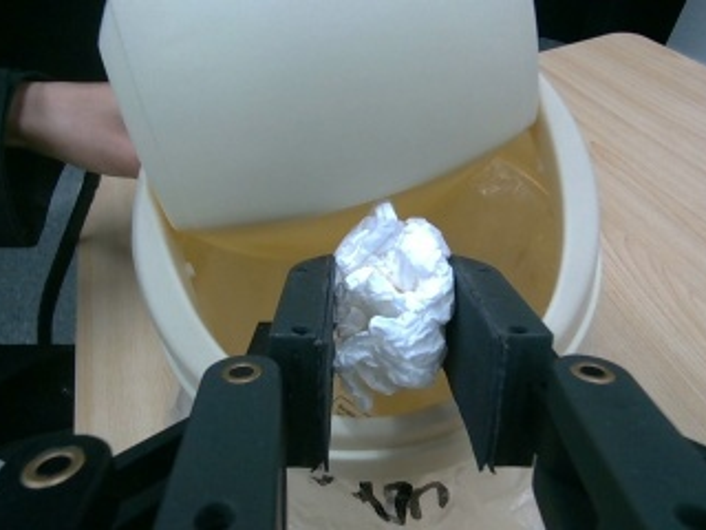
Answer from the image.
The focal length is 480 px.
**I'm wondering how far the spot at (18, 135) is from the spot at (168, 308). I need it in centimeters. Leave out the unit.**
19.7

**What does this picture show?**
A black two-fingered gripper holds a crumpled white wad in front of an open white bin on a wooden table, with a person's hand near the bin's tilted lid.

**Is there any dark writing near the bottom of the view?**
Yes, there are dark handwritten marks there.

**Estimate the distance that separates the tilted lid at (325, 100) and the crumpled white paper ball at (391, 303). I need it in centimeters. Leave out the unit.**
4.3

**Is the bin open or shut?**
Open

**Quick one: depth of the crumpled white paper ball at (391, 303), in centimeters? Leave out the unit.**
9.0

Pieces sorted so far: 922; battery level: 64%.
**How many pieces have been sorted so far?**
922 pieces

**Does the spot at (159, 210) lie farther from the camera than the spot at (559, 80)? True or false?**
false

